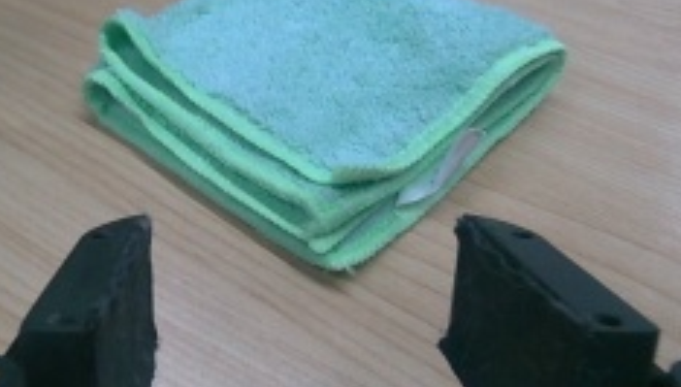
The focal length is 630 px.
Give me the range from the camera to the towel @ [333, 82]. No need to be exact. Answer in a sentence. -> The camera sees the towel @ [333, 82] at a depth of 21 centimetres.
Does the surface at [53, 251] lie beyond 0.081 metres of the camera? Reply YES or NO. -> YES.
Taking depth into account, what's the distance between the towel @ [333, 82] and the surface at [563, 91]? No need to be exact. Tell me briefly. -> Straight-line distance, the towel @ [333, 82] to the surface at [563, 91]: 9 centimetres.
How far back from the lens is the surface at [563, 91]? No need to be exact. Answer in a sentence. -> Looking through the camera, the surface at [563, 91] is about 25 centimetres away.
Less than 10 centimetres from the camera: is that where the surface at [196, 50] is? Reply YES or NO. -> NO.
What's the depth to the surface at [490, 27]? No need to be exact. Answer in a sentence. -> The z-distance from the camera to the surface at [490, 27] is 23 centimetres.
